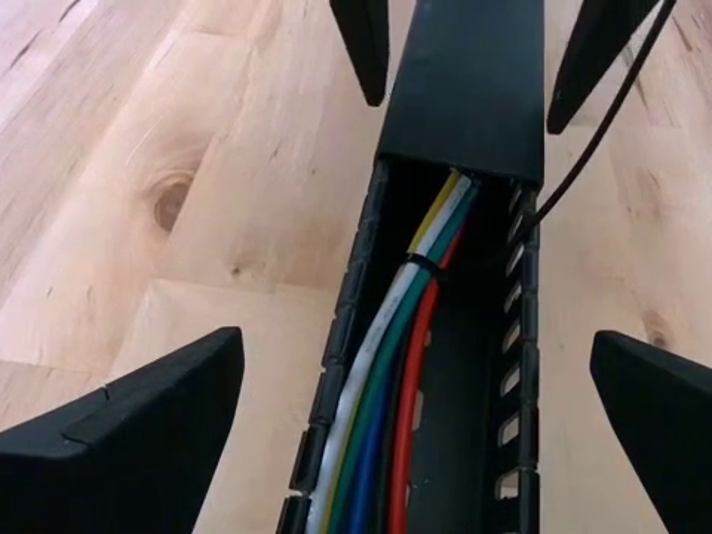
### What distance separates the point at x=623, y=511 from the camera? A rough figure will do.
14 centimetres

### What distance is there between the point at x=648, y=66 and the point at x=278, y=398? A rough figure will do.
26 centimetres

### distance from camera to the point at x=89, y=24? A rough figure will do.
25 centimetres

### Could you estimate how far the point at x=648, y=137 is from the camera? A rough figure will do.
22 centimetres

### Need the camera-distance difference: the point at x=648, y=66 minus the point at x=3, y=246. A rough figure will do.
8 centimetres

### depth from camera for the point at x=278, y=398
A rough figure will do.
15 centimetres

